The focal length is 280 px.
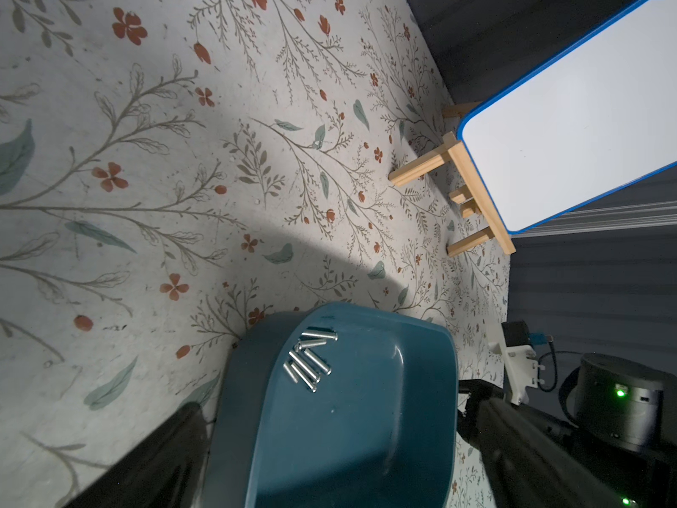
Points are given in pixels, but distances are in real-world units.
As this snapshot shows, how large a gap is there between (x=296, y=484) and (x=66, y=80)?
0.907 feet

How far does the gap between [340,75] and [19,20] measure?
8.79 inches

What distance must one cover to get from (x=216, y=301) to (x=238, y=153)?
0.10 meters

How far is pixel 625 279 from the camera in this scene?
0.64 meters

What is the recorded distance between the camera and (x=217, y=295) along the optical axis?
0.18 m

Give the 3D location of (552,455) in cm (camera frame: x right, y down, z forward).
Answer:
(5.2, 4.6, 6.9)

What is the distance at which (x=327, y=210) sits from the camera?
26.0 centimetres

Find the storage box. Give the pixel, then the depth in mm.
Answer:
[351,439], 268 mm

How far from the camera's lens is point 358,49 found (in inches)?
12.05

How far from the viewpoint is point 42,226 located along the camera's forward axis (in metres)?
0.13

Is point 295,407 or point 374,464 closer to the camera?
point 295,407

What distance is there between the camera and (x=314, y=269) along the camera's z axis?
24.6cm

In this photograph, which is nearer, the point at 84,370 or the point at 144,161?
the point at 84,370

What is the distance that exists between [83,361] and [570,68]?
0.39 m

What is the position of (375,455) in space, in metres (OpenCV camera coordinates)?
(0.038, 0.194, 0.293)

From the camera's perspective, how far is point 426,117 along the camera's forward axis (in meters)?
0.42

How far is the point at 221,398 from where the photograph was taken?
0.18 metres
